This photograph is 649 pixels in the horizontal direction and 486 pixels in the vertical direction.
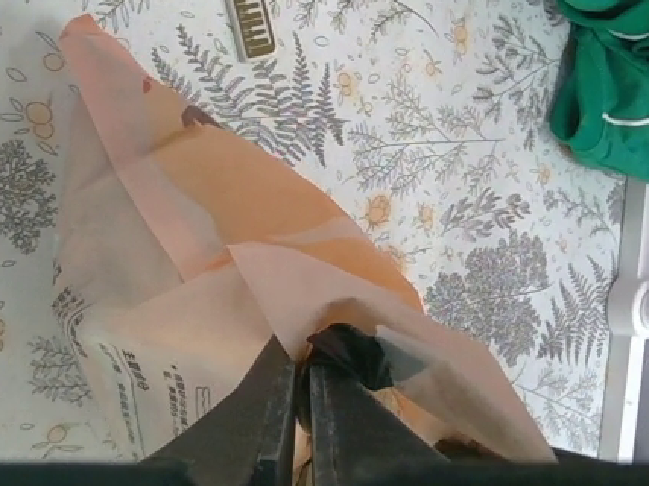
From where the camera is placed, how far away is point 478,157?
0.481m

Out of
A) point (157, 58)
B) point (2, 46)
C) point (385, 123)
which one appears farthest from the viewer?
point (385, 123)

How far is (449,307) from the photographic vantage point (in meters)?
0.469

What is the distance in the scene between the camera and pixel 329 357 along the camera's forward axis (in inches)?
4.73

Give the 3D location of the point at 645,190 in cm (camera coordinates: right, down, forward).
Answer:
(29.9, -4.9, 61.1)

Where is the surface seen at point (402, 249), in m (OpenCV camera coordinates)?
(0.051, 0.005, 0.436)

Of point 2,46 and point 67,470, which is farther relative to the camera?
point 2,46

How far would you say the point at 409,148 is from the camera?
43.6 cm

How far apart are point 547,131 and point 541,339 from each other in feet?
0.563

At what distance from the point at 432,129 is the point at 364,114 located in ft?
0.210

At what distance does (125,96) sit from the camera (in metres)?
0.259

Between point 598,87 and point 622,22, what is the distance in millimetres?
51

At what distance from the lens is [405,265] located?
438mm

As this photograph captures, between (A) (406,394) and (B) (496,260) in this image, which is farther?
(B) (496,260)

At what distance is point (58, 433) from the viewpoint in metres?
0.297

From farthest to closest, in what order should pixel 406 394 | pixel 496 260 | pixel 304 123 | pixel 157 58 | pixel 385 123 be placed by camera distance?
pixel 496 260 > pixel 385 123 > pixel 304 123 > pixel 157 58 > pixel 406 394

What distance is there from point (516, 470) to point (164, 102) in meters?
0.248

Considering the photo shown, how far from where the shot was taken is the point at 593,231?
58.9 centimetres

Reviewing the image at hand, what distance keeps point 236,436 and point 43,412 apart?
9.64 inches

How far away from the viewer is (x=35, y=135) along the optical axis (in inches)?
11.28

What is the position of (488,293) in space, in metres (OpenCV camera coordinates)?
(0.124, 0.039, 0.497)

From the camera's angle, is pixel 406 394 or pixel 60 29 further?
pixel 60 29

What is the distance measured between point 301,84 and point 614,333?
16.17 inches
